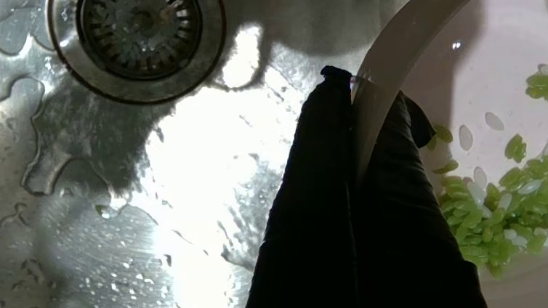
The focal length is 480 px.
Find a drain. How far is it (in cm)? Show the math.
Location: (136, 16)
Edge pixels: (48, 18), (223, 18)
Span in pixels = 223 - 48 = 175 px
Physical span ≈ 11.3 cm
Distance from the camera = focal length * physical span / span in pixels = 480 * 11.3 / 175 = 31.0 cm
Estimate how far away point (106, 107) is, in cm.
33.0
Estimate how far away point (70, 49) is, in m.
0.31
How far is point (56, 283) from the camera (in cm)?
35.7
